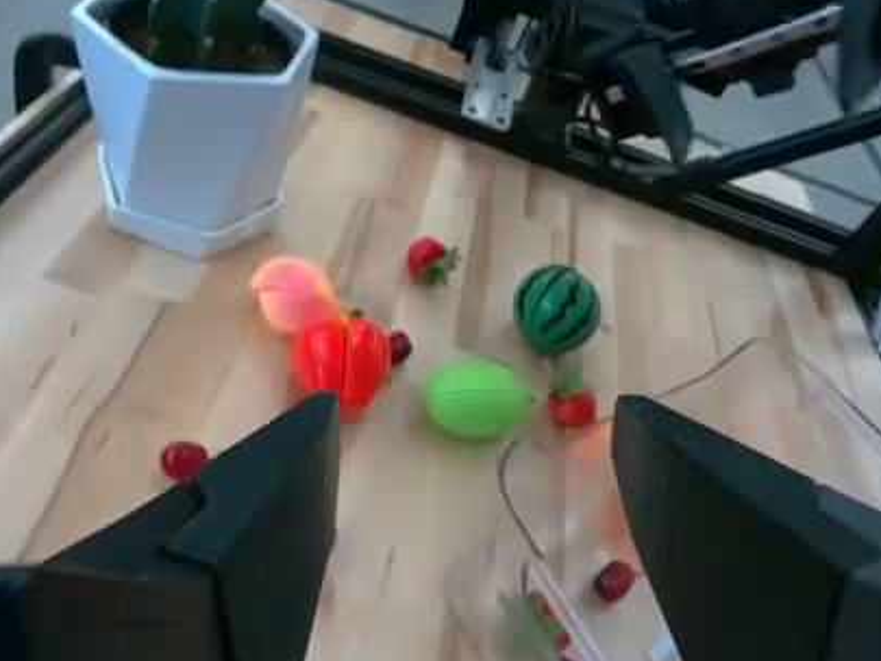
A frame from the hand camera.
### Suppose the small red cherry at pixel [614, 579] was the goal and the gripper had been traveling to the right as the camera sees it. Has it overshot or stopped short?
stopped short

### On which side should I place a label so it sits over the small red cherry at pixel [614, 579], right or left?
right

